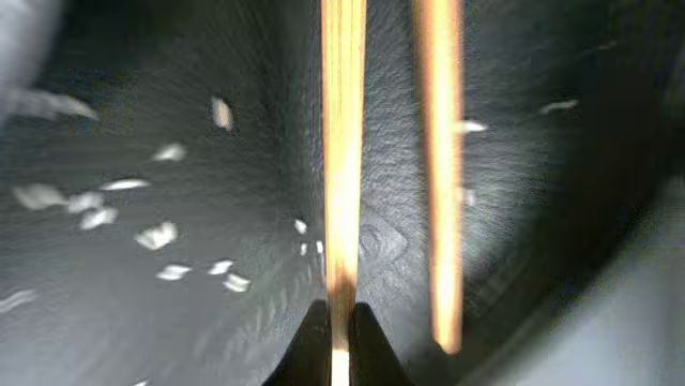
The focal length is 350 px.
point (405, 323) distance to camera	5.2 inches
spatial distance point (80, 236) to point (538, 137)	5.6 inches
farther one between point (492, 364) and point (80, 236)	point (492, 364)
straight-line distance point (409, 181) to point (389, 154)	0.4 inches
camera range to point (538, 137)	4.1 inches
point (118, 293) camera distance	4.5 inches
